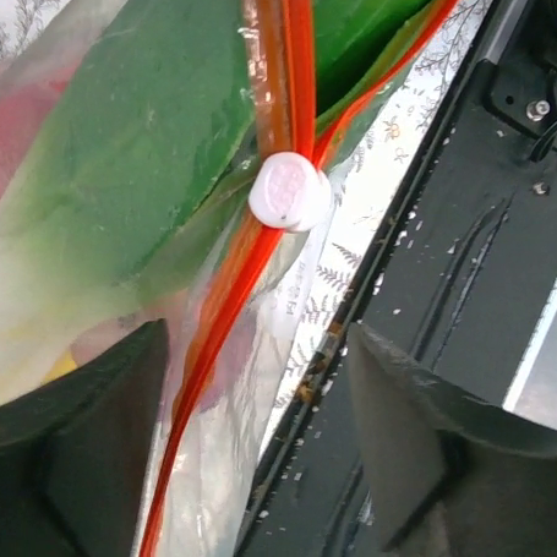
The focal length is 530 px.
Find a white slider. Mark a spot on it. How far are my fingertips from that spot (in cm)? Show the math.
Where the fingertips would meet: pixel (255, 335), depth: about 14.9 cm
White slider: pixel (291, 192), depth: about 10.8 cm
Ahead = object depth - fingertip depth = 10.8 - 14.9 = -4.1 cm
Right of the fingertips: about 0.8 cm
Down from the fingertips: about -3.4 cm
Straight-line distance = sqrt(ahead^2 + right^2 + down^2) = sqrt((-4.1)^2 + 0.8^2 + (-3.4)^2) = 5.4 cm
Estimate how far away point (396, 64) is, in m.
0.116
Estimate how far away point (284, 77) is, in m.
0.104
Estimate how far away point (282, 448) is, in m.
0.330
